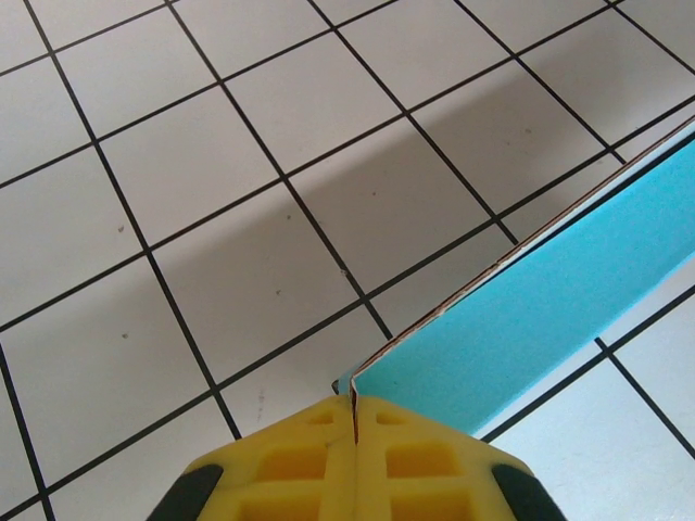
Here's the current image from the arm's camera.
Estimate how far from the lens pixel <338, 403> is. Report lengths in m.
~0.087m
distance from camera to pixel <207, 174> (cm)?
~29.2cm
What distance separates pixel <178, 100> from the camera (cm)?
~31.6cm
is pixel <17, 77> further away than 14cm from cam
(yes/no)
Yes
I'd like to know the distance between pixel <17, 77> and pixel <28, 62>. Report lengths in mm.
~17mm
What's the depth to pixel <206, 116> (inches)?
~12.2in
